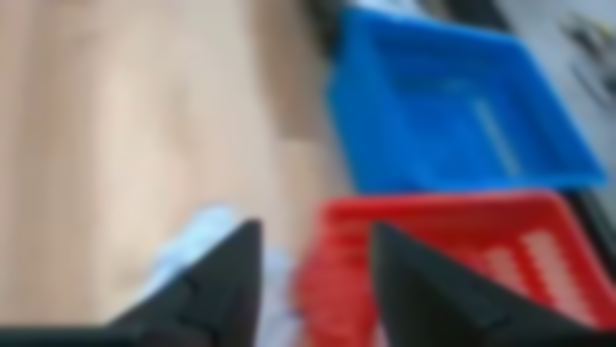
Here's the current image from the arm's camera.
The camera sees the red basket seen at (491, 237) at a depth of 26.0 centimetres.
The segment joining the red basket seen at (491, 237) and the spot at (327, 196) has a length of 10.1 centimetres.
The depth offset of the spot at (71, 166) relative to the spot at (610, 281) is -12.0 centimetres.
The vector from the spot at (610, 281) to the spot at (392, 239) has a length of 28.8 centimetres.
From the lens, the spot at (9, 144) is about 17.9 centimetres away.
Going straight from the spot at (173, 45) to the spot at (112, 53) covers 3.6 centimetres.
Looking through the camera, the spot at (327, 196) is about 24.5 centimetres away.
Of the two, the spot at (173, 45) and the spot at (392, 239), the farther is the spot at (173, 45).
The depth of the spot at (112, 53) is 22.6 centimetres.
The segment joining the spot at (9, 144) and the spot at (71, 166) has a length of 2.7 centimetres.
